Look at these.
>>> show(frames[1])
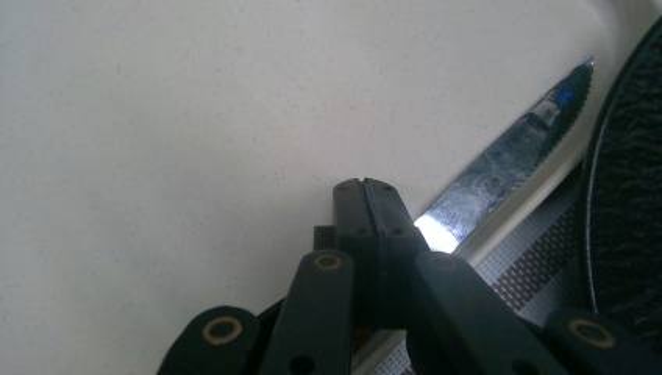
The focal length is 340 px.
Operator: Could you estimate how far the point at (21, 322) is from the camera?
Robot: Approximately 11.9 cm.
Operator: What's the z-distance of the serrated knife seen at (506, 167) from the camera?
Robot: Somewhere near 11.1 cm.
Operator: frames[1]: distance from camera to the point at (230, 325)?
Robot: It's roughly 5.6 cm from the lens.
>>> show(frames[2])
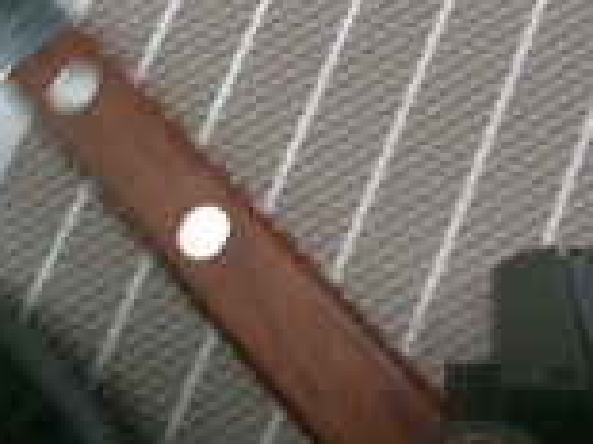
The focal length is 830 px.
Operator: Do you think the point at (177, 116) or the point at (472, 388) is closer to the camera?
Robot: I'd say the point at (472, 388).
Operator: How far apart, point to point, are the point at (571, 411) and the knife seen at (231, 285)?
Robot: Estimated: 4.1 cm.
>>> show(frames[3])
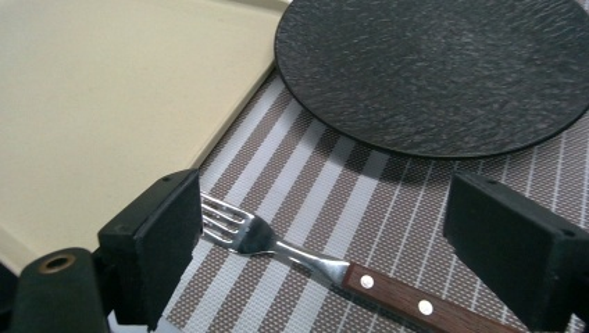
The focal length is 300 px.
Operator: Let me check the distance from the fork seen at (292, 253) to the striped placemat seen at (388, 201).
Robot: Looks like 6.2 cm.
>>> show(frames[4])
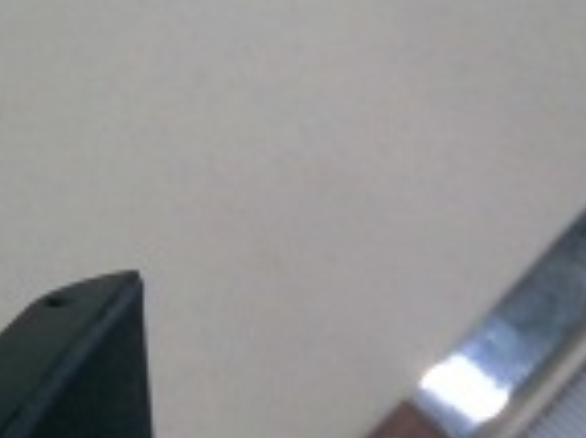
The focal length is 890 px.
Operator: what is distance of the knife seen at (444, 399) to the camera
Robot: 16.5 cm.
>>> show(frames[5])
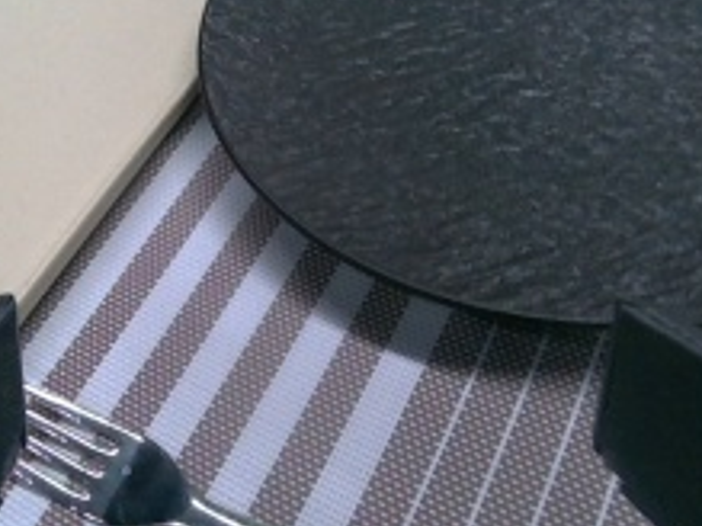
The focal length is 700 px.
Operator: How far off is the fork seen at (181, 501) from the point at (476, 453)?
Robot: Approximately 7.4 cm.
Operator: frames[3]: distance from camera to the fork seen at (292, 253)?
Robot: The depth is 16.3 cm.
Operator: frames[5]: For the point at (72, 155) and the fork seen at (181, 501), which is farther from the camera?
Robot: The farther one is the point at (72, 155).
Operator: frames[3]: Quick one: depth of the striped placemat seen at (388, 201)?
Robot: Close to 17.5 cm.
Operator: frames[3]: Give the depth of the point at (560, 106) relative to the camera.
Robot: Roughly 16.9 cm from the viewpoint.
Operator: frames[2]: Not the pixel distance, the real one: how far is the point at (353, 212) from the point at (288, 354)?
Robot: They're about 3.5 cm apart.
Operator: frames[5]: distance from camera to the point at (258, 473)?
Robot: Maybe 17.3 cm.
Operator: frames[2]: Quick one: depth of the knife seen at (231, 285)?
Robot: Around 9.4 cm.
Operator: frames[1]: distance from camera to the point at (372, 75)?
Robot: It's roughly 12.3 cm from the lens.
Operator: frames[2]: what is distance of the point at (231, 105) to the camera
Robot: 12.5 cm.
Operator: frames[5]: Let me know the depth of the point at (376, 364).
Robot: About 18.9 cm.
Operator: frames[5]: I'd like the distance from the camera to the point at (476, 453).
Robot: Close to 17.7 cm.
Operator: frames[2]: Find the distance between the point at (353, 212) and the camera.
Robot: It's about 11.7 cm away.
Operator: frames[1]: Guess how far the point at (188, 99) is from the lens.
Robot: Roughly 12.7 cm from the viewpoint.
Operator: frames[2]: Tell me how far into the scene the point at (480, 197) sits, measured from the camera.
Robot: Depth: 11.3 cm.
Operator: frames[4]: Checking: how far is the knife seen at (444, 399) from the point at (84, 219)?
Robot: I'd say 9.0 cm.
